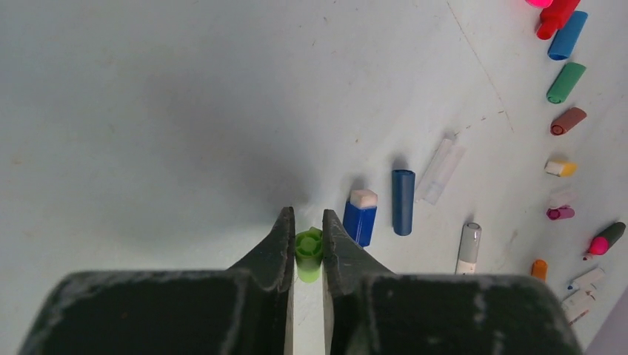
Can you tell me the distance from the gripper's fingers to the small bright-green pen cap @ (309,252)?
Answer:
Something like 2.5cm.
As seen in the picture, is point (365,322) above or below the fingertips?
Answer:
Point (365,322) appears below the fingertips in the picture.
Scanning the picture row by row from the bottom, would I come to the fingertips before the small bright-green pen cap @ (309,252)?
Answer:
No.
